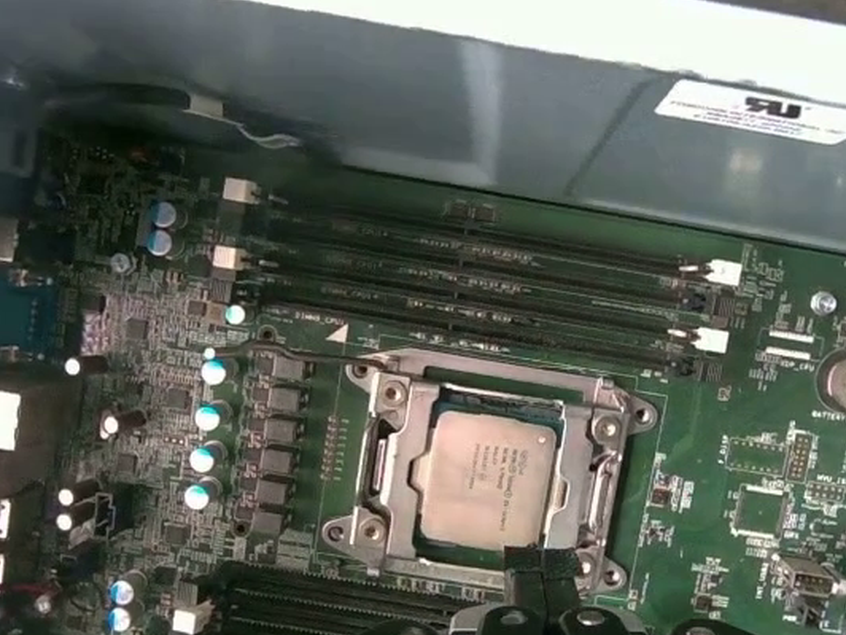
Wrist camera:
1. At what distance from the camera does the cpu appear?
20.5 cm
2. How much jaw opening does the cpu require?
4.4 cm
